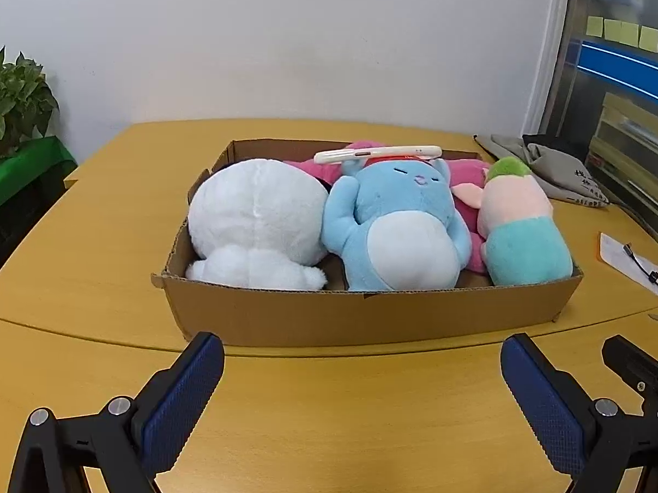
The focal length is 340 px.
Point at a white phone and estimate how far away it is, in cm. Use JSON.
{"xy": [378, 152], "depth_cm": 37.1}
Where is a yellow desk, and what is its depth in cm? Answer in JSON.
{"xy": [313, 461], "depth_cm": 22.3}
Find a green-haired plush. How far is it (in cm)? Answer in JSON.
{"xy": [523, 226], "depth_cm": 34.8}
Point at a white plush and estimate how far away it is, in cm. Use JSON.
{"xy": [253, 220], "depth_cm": 29.7}
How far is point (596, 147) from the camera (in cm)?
87.0
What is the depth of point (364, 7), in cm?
77.4
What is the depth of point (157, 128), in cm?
80.0
